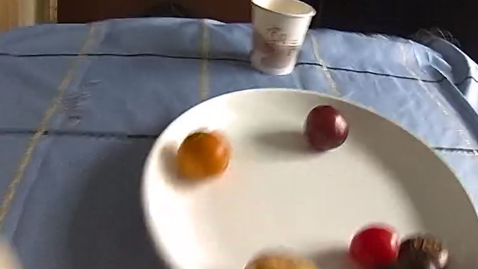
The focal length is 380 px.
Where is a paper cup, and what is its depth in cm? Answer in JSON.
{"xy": [281, 33], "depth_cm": 41.2}
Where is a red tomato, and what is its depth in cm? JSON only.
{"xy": [373, 246], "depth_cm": 24.0}
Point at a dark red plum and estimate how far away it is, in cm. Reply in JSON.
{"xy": [327, 128], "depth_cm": 32.5}
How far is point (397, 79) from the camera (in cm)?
51.2
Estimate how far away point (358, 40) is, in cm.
55.8
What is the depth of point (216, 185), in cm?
29.2
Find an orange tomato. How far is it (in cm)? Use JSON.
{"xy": [203, 154], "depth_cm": 26.8}
